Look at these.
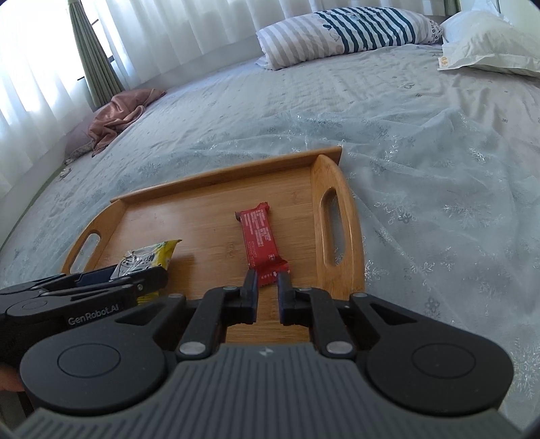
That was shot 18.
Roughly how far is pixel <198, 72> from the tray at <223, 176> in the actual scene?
About 53.8 inches.
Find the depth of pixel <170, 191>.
It's about 13.5 inches away.
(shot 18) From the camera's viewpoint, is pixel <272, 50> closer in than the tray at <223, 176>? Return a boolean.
False
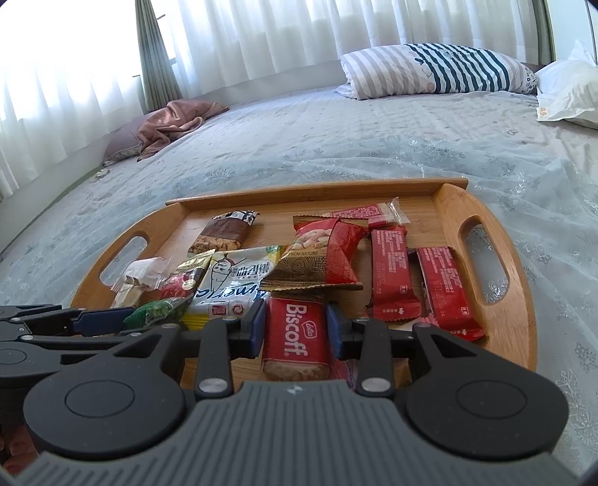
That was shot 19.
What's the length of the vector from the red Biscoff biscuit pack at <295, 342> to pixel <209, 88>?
About 66.1 inches apart.
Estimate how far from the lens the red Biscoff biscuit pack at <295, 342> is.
That's 5.4 inches.
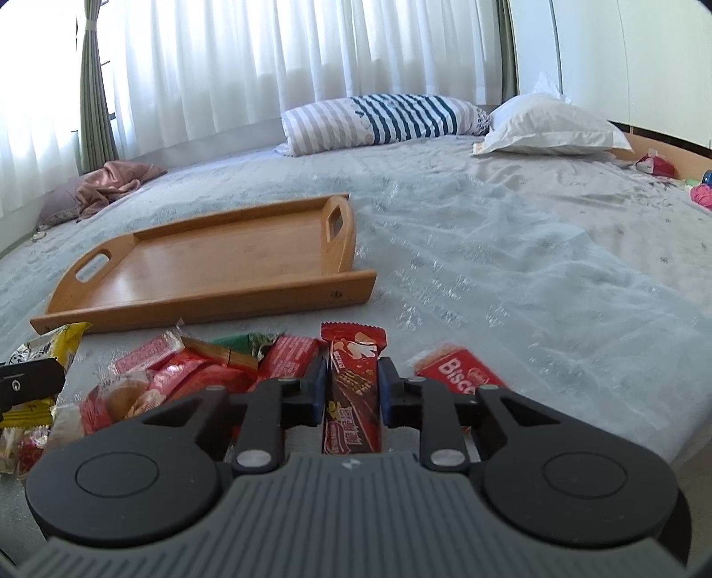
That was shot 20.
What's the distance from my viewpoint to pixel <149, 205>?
Somewhere near 29.6 inches.
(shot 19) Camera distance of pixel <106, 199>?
21.8 inches.
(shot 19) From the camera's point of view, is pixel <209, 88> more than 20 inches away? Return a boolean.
True
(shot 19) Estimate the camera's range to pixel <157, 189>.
Pixel <157, 189> sits about 17.0 inches away.
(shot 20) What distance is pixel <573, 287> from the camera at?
Depth: 9.1 inches.
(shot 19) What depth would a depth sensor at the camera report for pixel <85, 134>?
I'd say 36.1 inches.
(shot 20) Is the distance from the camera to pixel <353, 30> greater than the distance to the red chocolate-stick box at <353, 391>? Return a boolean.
True
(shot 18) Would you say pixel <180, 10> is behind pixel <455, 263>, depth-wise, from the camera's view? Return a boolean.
True
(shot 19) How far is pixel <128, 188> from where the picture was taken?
That's 23.2 inches.
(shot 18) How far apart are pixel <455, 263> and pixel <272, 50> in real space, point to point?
Around 38.6 inches, point to point.
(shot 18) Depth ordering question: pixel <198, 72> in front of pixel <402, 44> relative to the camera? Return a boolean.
False
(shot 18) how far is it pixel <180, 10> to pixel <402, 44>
Approximately 47.9 inches.
